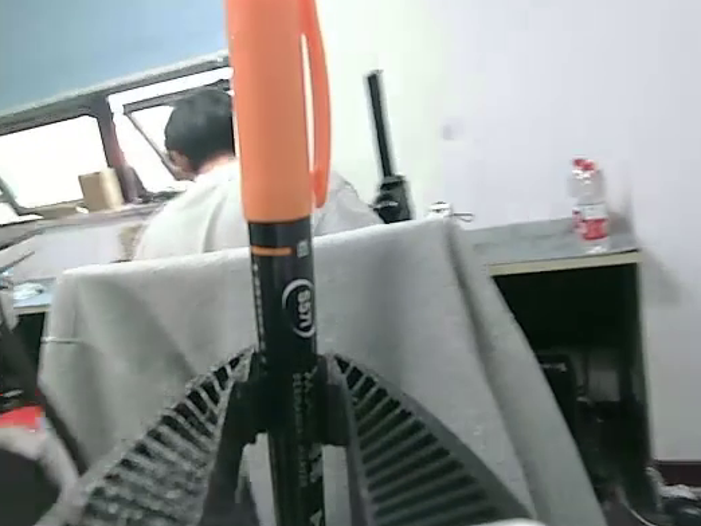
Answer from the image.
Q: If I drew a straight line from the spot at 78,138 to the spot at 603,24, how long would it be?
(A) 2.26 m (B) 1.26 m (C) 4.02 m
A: A
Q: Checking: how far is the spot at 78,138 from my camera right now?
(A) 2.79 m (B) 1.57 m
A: A
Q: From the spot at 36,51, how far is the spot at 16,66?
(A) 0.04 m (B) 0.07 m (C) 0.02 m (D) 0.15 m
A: D
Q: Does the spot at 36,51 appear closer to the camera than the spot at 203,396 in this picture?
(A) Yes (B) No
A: B
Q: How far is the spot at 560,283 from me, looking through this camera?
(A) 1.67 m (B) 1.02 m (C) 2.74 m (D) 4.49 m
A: A
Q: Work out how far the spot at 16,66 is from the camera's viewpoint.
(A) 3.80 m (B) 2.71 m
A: B
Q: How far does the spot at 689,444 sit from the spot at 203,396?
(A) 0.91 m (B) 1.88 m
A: B
